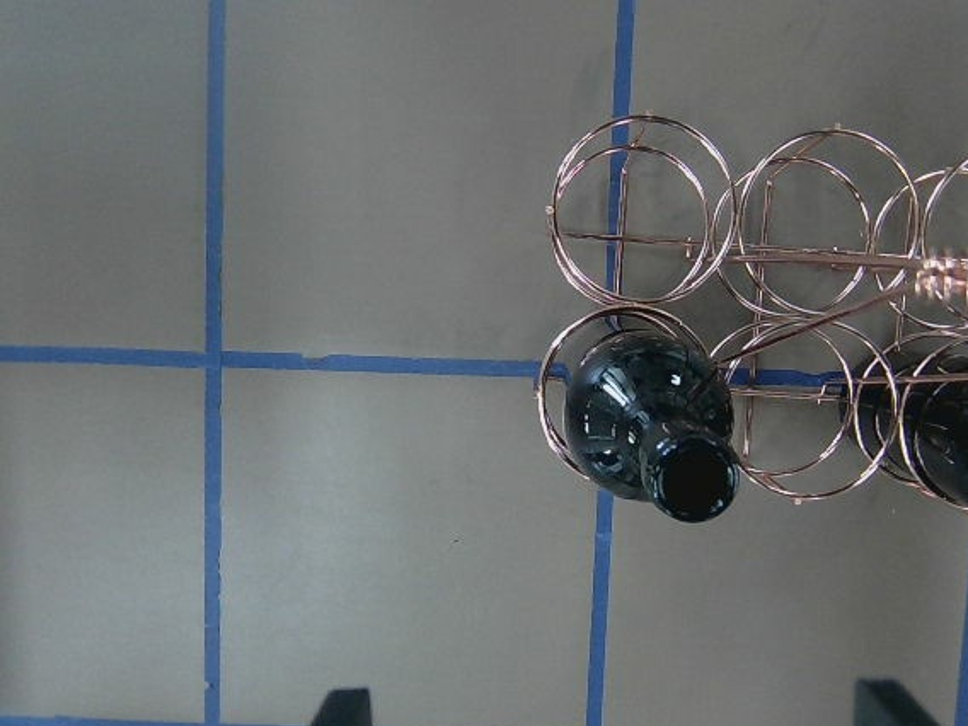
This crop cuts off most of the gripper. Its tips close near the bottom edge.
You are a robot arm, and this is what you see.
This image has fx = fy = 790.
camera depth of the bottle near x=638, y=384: 12.6 inches
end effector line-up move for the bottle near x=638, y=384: 0.9 inches right / 2.0 inches up
